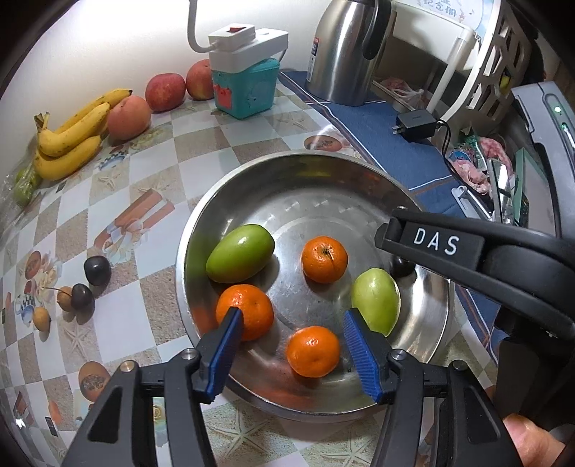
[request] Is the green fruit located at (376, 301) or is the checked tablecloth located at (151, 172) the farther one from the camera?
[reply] checked tablecloth
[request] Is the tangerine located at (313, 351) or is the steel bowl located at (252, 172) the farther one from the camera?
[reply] steel bowl
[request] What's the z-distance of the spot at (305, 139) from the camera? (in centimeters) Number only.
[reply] 26
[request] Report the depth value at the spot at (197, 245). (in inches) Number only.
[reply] 6
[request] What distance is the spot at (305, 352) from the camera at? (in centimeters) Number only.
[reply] 13
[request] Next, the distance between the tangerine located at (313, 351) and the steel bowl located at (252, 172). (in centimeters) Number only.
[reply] 15
